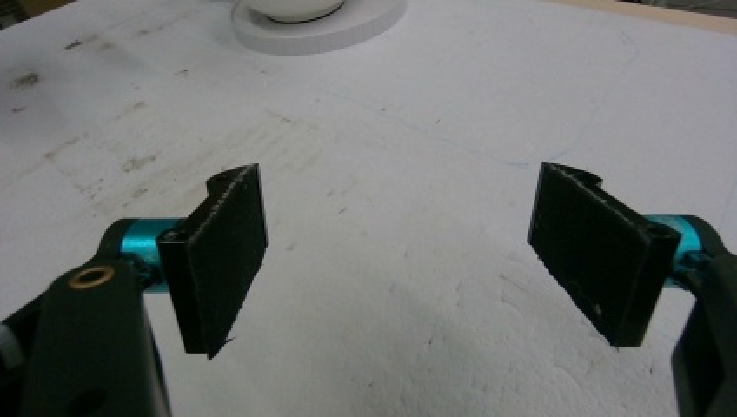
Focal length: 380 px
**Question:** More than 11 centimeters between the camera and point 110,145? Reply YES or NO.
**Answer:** YES

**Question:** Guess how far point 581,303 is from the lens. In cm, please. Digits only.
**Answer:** 8.7

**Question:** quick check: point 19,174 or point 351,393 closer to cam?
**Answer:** point 351,393

